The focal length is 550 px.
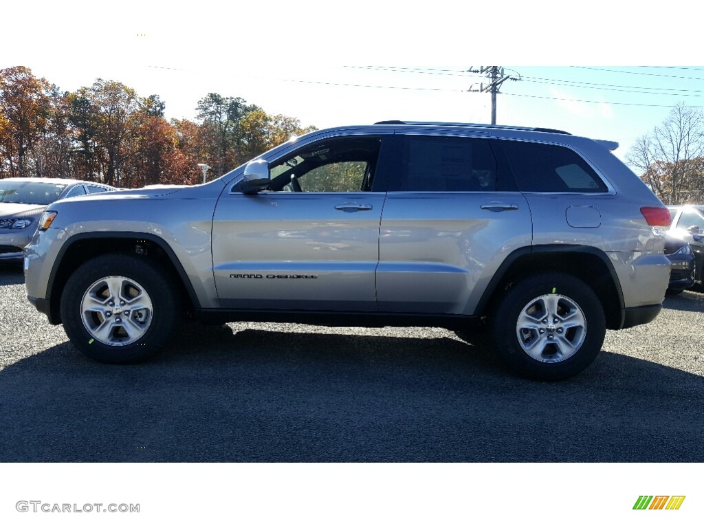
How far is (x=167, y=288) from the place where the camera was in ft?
14.4

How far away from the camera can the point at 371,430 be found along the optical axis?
3305 mm

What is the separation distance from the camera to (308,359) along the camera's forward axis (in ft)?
15.6

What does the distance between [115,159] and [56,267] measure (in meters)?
51.5

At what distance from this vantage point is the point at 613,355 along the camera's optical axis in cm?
533

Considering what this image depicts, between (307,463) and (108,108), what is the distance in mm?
54171

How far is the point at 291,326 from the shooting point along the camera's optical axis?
6.00 metres

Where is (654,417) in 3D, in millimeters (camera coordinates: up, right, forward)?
(-1025, 2020, 3678)

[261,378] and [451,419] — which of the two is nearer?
[451,419]

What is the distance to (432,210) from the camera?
14.1ft

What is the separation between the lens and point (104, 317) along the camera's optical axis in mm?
4414

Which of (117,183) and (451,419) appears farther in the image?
(117,183)

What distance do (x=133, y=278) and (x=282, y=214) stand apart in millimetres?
1291

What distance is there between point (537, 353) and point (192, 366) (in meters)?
2.76

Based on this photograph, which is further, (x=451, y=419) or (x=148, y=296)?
(x=148, y=296)

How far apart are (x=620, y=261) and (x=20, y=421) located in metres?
4.28

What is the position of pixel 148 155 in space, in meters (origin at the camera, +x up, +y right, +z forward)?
(10.16, -19.12, 51.72)

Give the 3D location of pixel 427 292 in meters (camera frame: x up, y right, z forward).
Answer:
(-0.22, 0.59, 4.30)

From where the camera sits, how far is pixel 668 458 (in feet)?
10.0

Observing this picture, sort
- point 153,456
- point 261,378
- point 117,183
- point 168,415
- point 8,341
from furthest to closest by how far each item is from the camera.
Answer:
point 117,183 > point 8,341 > point 261,378 > point 168,415 > point 153,456

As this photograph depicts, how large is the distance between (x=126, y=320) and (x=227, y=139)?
5685 centimetres

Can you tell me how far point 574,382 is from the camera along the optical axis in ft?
14.5

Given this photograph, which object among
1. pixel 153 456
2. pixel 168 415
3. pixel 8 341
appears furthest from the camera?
pixel 8 341
